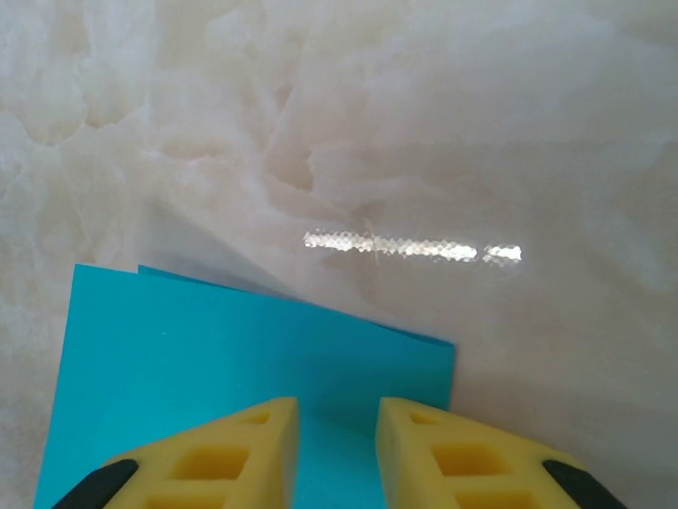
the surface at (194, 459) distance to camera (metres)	0.069
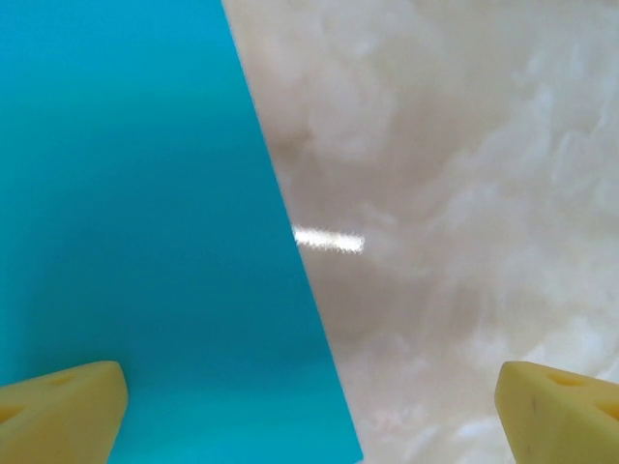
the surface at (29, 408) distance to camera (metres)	0.067
